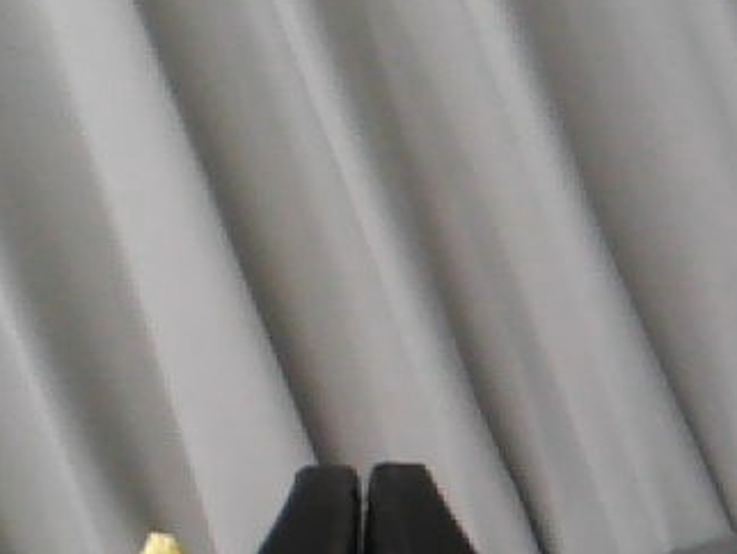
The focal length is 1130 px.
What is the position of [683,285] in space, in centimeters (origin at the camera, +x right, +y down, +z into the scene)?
(21.5, 0.6, 78.1)

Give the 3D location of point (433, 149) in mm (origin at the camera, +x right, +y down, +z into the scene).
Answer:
(45, -88, 785)

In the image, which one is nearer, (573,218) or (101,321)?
(573,218)

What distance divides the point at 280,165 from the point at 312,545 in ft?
2.34

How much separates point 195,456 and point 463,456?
19.4 centimetres

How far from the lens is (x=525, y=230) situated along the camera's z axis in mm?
783

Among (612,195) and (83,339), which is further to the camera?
(83,339)

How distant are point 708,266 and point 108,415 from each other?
44.0 cm

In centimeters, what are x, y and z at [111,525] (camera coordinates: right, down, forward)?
(-18.7, 18.1, 83.2)

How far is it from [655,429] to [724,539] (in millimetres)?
89

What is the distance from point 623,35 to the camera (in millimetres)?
760

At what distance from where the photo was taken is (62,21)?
2.574ft

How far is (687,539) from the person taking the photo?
2.631ft

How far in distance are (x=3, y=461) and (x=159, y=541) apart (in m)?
0.39

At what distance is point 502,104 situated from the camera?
2.525ft

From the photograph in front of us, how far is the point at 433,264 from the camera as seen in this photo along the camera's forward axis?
79.0cm

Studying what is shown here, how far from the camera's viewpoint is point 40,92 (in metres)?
0.81

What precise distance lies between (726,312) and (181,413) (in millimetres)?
390

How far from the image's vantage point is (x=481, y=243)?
789 millimetres

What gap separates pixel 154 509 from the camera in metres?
0.85
